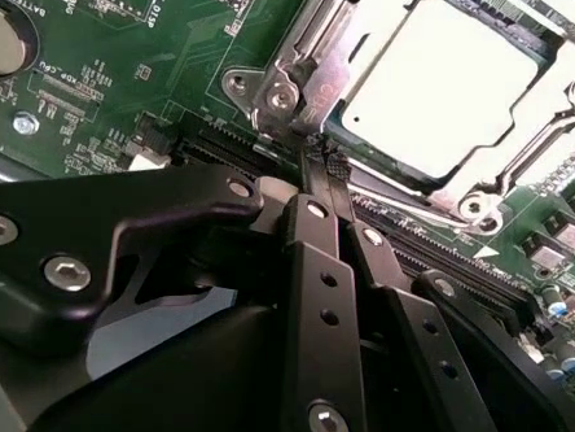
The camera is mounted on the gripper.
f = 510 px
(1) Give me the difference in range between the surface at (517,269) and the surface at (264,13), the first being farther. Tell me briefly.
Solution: The surface at (517,269) sits 5 cm further back.
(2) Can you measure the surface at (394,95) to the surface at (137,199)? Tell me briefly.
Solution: Straight line: 8 cm.
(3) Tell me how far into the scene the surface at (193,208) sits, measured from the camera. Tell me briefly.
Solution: The depth is 10 cm.
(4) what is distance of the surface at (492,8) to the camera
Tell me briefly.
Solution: Its depth is about 13 cm.
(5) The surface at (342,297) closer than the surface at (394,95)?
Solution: yep
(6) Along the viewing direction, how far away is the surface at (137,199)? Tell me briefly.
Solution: Roughly 9 cm from the viewpoint.
